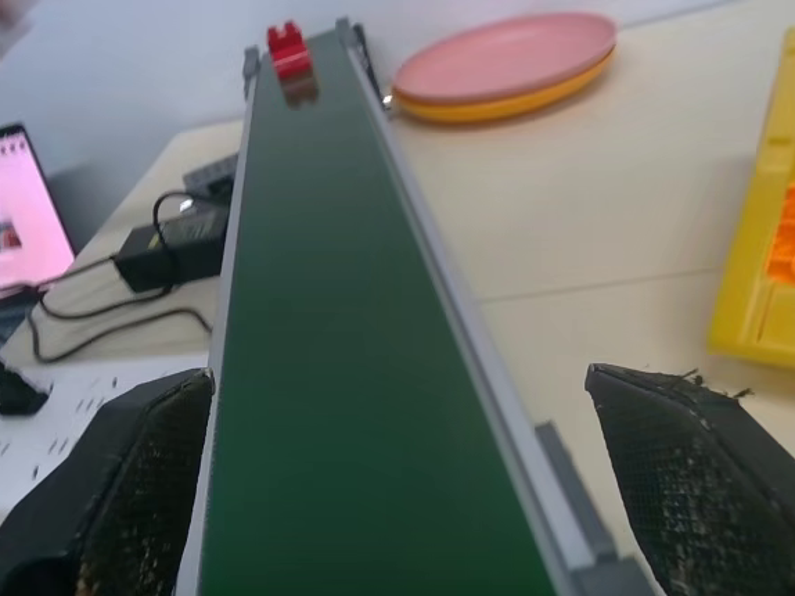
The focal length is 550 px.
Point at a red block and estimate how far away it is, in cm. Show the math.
Location: (288, 49)
Endpoints: (272, 56), (304, 44)
Apparent size = sqrt((304 - 272)**2 + (56 - 44)**2) = 34 px
Real size ~ 3.4 cm
Distance from the camera = focal length * real size / apparent size = 550 * 3.4 / 34 = 55.0 cm
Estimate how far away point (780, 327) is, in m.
0.19
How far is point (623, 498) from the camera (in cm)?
9.1
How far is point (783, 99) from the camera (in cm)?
22.8
